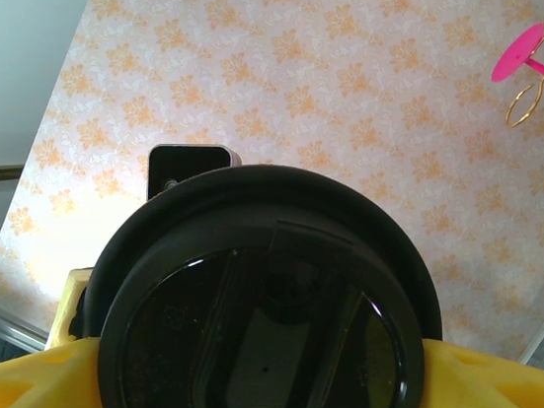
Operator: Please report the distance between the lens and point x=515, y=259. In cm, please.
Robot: 68.6
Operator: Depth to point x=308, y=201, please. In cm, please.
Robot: 8.8
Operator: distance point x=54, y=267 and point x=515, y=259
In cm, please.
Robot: 84.2
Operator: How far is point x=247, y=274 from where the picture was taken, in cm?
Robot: 7.8
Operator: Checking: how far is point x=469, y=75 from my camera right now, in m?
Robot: 0.645
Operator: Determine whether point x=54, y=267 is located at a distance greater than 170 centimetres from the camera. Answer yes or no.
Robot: no
